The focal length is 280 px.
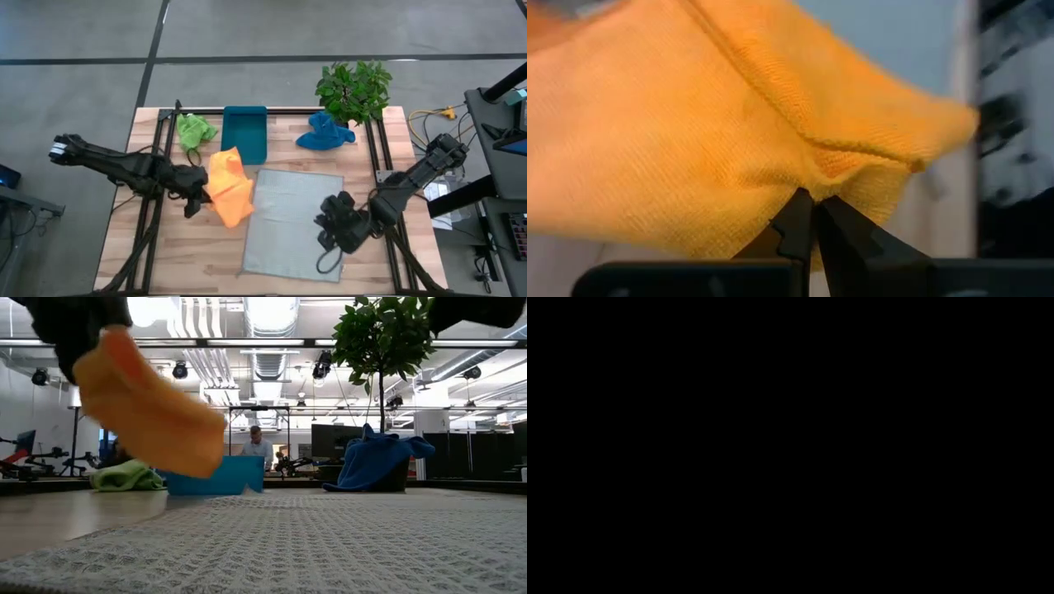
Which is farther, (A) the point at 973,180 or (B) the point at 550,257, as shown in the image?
(A) the point at 973,180

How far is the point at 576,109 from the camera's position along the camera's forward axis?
0.415ft

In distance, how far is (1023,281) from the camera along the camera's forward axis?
1.38 inches

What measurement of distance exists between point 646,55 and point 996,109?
0.41 metres

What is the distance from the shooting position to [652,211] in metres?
0.10

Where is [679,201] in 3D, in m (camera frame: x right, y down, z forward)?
(-0.041, 0.020, 0.105)

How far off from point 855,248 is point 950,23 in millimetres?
474

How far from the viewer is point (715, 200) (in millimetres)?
106

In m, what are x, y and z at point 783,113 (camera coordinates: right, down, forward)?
(-0.003, -0.016, 0.128)

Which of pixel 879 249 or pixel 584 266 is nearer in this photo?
pixel 879 249

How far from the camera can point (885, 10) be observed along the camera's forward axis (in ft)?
1.22

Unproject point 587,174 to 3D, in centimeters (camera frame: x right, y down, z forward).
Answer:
(-8.0, 1.0, 11.0)

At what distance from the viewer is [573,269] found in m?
0.19

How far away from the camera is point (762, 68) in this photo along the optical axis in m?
0.13

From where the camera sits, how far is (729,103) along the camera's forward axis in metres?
0.13

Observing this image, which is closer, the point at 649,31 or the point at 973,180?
the point at 649,31

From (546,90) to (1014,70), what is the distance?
0.53 meters

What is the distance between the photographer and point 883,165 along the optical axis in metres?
0.12

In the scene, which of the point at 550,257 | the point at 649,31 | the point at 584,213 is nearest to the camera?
the point at 584,213

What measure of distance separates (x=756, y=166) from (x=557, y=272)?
0.17 meters

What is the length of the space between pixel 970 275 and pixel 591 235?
0.416 ft

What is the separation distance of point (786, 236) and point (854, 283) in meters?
0.02

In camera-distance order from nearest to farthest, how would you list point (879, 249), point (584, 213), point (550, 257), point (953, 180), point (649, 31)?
point (879, 249) < point (584, 213) < point (649, 31) < point (550, 257) < point (953, 180)
